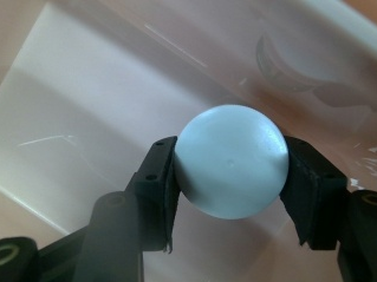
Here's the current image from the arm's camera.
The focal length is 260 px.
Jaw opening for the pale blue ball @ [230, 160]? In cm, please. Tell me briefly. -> The pale blue ball @ [230, 160] is roughly 3.8 cm across.
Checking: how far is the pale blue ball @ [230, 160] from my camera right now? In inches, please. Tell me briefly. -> Measured from the camera, the pale blue ball @ [230, 160] is 3.3 in away.
